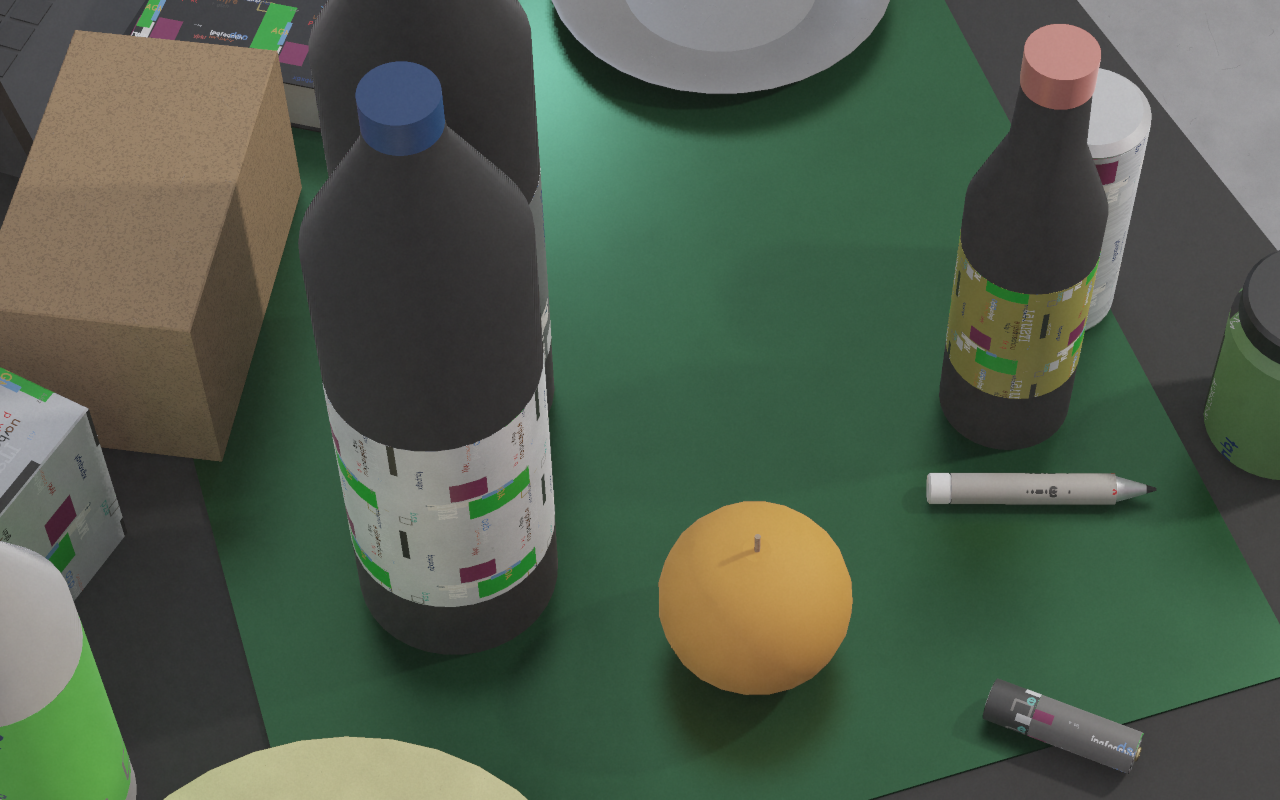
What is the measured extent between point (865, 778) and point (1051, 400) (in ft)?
0.643

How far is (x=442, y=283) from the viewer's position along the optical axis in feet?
3.135

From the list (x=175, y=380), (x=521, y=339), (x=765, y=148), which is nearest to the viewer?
(x=521, y=339)

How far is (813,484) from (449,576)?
0.190 metres

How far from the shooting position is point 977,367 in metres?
1.170

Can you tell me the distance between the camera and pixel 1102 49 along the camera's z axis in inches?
53.38

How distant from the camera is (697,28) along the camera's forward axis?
1.360 metres

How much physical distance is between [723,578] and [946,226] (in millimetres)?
279

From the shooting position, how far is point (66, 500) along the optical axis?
3.697 feet

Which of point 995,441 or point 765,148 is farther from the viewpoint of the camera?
point 765,148

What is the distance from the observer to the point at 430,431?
101.4 centimetres

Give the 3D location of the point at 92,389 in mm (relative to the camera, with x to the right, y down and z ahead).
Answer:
(-243, -5, 1178)

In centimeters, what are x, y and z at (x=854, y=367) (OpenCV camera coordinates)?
(10.0, -1.5, 123.8)

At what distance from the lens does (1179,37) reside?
243.7cm

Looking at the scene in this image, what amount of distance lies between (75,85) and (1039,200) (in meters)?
0.445

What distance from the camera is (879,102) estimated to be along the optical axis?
1334 millimetres
